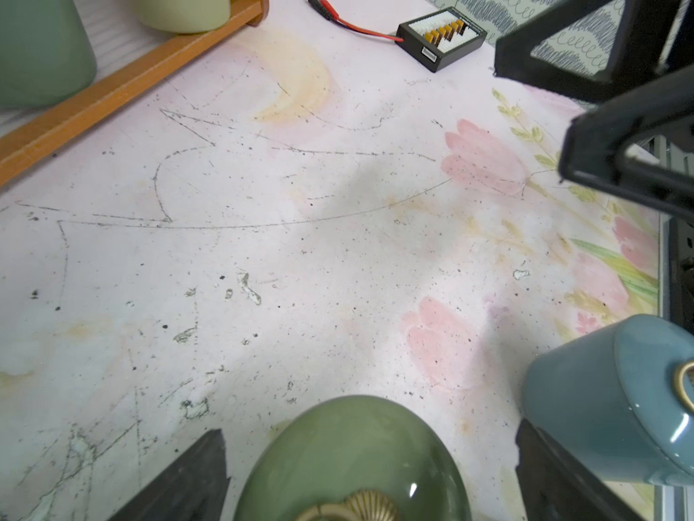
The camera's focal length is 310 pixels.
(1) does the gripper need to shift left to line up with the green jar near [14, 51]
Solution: Yep.
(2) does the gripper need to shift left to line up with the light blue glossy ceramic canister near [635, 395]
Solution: Nope.
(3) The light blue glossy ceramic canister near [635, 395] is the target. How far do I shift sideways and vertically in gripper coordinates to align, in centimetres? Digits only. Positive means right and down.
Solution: (12.1, 2.5)
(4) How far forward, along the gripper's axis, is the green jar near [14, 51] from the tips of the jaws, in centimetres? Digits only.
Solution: 13.9
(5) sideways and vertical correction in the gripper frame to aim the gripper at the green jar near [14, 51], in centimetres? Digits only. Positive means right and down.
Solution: (-19.5, -11.1)
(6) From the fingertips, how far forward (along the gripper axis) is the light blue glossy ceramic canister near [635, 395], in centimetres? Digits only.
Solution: 4.2
